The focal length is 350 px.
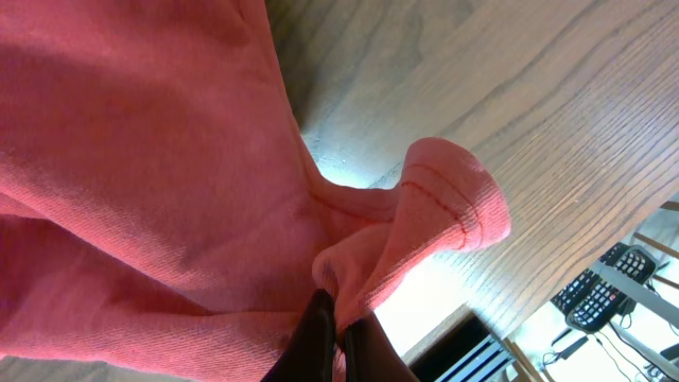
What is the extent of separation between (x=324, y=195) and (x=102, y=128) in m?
0.101

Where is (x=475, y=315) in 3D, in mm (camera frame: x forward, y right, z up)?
(294, 120, -108)

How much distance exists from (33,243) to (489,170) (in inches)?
10.04

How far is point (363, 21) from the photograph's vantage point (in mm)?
166

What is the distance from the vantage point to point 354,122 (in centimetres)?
18.7

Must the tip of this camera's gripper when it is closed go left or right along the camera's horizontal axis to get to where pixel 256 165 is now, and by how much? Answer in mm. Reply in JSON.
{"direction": "left", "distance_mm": 38}

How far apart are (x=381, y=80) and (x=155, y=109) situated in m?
0.110

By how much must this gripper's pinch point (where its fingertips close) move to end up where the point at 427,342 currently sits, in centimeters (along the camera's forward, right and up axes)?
(19.3, 7.6, -9.3)

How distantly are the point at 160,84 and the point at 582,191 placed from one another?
29.7 centimetres

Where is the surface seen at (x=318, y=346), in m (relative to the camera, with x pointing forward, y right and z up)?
(0.063, -0.003, -0.029)

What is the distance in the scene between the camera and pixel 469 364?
0.931 ft

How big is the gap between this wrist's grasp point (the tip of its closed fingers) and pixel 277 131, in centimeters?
9.7

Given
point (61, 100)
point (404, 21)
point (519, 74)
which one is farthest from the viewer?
point (519, 74)

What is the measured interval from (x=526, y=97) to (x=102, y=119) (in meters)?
0.229

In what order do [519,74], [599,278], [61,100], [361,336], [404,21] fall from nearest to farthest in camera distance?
[361,336]
[61,100]
[404,21]
[519,74]
[599,278]

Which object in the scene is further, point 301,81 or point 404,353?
point 404,353

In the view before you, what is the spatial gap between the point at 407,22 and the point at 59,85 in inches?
6.19

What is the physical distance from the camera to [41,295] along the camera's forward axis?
0.159m

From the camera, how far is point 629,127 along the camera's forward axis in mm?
252

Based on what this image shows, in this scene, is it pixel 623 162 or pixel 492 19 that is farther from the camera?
pixel 623 162

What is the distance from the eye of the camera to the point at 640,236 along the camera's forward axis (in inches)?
74.01

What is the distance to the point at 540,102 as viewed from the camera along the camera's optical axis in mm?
217

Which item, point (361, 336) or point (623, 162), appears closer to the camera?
point (361, 336)

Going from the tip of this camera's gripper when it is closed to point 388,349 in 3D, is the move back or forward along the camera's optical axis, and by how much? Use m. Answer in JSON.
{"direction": "back", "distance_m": 0.033}

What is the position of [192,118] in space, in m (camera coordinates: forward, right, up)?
(0.151, -0.063, 0.031)

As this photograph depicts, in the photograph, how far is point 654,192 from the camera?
0.294 m

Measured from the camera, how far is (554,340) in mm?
1840
